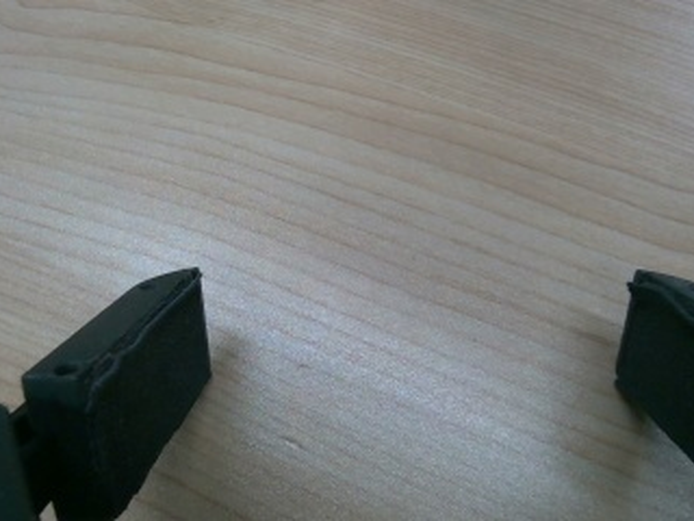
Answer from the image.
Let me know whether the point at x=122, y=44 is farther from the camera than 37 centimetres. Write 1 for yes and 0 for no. 0
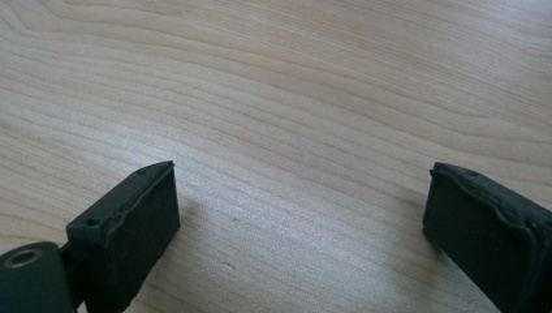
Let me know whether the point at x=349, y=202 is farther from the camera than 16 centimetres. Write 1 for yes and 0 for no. 0
